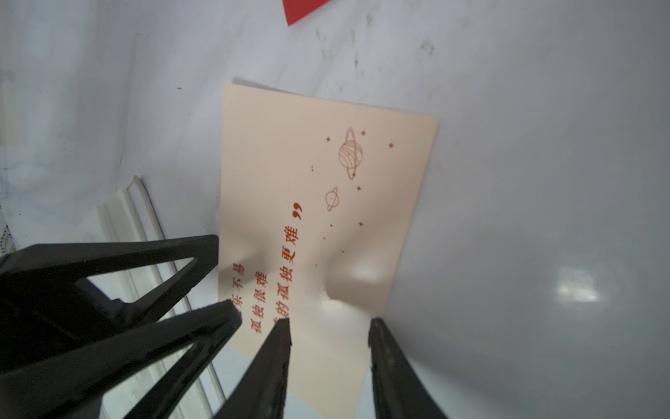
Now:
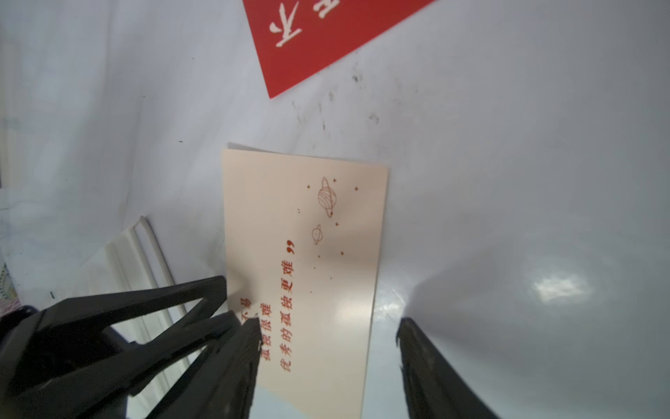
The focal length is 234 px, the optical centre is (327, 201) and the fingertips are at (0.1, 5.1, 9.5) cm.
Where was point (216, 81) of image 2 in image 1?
[222, 7]
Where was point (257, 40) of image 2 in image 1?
out of view
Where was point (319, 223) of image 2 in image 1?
[336, 185]
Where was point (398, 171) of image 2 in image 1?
[450, 123]
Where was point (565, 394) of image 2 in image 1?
out of view
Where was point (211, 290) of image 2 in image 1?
[202, 250]
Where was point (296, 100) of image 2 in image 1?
[322, 28]
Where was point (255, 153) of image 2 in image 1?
[266, 92]
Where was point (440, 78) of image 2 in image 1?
out of view
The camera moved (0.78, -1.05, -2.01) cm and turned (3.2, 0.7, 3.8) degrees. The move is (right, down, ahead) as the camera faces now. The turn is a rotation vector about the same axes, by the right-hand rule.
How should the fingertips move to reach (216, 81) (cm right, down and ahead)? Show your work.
Match in image 1: (222, 7)
Lens distortion: small
Corrected for the turn = (222, 7) rotated by (-3.2, -0.7, -3.8) degrees = (211, 34)
Disparity in y = 34 - 81 = -47 px
Pixels from centre = 34 - 201 = -167 px
Depth = (focal length * move down - pixels from centre * move ahead) / disparity = (234 * (-1.05) - (-167) * (-2.01)) / (-47) = (-245.7 - 335.67) / (-47) = -581.37 / (-47) = 12.4 cm
Right of the camera: about -5.9 cm
Down from the camera: about -5.9 cm
Offset = (right, down, depth) - fingertips = (-5.9, -5.9, 12.4) - (0.1, 5.1, 9.5) = (-6.0, -11.0, 2.9) cm
Is that point where the fingertips would close? no
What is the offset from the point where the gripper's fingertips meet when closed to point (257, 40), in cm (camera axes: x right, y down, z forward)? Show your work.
Match in image 1: out of view, so can't triangulate
Depth by eye: about 11.4 cm
Right of the camera: about -3.4 cm
Down from the camera: about -7.3 cm
Offset = (right, down, depth) - fingertips = (-3.4, -7.3, 11.4) - (0.1, 5.1, 9.5) = (-3.5, -12.4, 1.9) cm
Is that point where the fingertips would close? no
